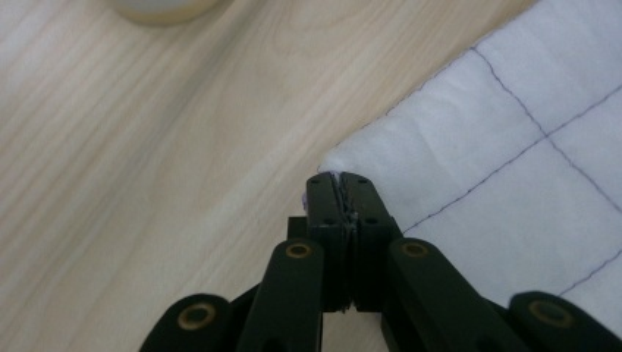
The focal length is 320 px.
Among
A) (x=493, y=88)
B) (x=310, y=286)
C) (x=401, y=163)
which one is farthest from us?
(x=493, y=88)

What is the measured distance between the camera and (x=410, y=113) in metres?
0.130

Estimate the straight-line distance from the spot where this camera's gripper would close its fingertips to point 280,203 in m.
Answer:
0.025

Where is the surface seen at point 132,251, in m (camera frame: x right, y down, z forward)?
(-0.070, 0.030, 0.125)

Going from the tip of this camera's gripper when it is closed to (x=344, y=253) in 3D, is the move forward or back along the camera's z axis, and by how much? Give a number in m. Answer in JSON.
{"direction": "back", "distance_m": 0.035}

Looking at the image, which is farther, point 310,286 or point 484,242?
point 484,242

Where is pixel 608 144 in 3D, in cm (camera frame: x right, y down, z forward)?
(11.5, -1.2, 12.3)

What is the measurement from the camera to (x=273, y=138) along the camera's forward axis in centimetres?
13.2

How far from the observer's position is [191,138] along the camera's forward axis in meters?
0.133

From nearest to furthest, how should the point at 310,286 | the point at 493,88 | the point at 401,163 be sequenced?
the point at 310,286 < the point at 401,163 < the point at 493,88

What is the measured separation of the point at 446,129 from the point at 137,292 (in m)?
0.137

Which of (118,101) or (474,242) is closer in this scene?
(474,242)

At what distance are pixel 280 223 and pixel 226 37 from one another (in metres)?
0.087

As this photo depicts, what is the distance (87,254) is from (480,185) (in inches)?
6.22

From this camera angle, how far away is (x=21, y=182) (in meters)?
0.132

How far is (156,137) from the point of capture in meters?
0.134

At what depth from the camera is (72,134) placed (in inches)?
5.35

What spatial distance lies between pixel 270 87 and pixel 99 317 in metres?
0.113

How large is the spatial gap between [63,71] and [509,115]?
0.635ft

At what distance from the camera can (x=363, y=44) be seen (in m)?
0.139

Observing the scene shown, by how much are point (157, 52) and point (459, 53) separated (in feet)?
0.436

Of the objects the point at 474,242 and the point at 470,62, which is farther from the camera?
the point at 470,62

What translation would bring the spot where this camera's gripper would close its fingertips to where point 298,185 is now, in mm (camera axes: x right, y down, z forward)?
(-15, -4, 14)

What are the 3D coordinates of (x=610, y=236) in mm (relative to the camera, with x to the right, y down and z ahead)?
(111, 22, 117)

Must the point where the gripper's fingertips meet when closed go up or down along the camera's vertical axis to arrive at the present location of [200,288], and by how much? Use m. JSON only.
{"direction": "down", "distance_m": 0.035}

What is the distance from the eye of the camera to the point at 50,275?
0.124m

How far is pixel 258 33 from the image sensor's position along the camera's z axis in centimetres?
14.2
